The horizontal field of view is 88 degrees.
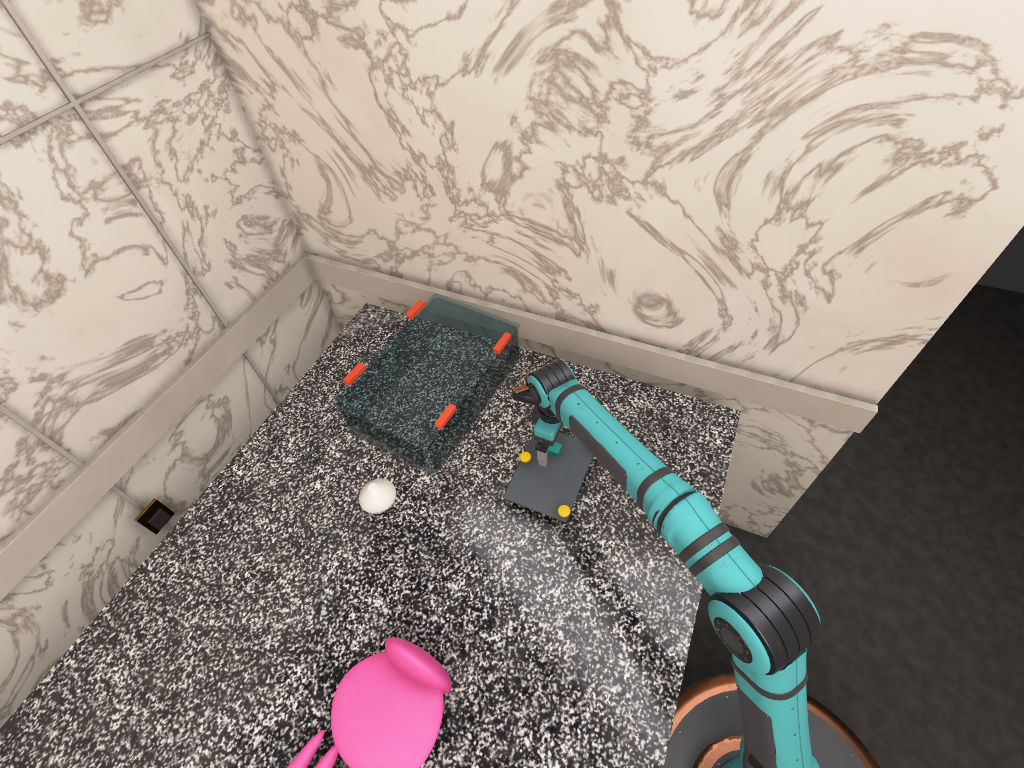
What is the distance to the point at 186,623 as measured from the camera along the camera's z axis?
44.31 inches

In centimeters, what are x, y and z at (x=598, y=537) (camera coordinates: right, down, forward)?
(19.5, 34.6, 119.0)

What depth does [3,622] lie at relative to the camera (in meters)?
1.290

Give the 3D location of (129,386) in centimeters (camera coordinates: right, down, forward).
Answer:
(-102.4, 0.7, 141.2)

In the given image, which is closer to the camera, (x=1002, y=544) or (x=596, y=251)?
(x=596, y=251)

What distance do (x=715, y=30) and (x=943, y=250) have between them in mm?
600

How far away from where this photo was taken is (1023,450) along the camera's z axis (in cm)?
218.8

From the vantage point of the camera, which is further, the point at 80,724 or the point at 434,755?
the point at 80,724

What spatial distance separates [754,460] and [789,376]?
41.8cm

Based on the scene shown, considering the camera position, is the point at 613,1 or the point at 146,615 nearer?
the point at 613,1

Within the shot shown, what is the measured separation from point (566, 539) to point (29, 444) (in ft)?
4.154

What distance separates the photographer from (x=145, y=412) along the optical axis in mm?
1453

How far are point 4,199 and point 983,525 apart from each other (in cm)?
310.3

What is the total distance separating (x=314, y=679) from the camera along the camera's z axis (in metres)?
1.045

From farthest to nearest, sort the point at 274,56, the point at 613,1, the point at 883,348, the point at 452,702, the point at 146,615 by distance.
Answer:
the point at 274,56 → the point at 883,348 → the point at 146,615 → the point at 452,702 → the point at 613,1

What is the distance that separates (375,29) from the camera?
114.6 centimetres

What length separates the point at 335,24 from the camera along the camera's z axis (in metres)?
1.176

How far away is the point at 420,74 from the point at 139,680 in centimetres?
140.5

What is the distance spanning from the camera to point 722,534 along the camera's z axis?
785 millimetres

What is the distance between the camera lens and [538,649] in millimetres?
1055

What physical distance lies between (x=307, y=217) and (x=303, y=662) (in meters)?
1.310

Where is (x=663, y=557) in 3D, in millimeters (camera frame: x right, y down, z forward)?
(331, 379, 1154)

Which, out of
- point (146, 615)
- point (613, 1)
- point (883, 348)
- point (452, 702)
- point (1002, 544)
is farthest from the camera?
point (1002, 544)
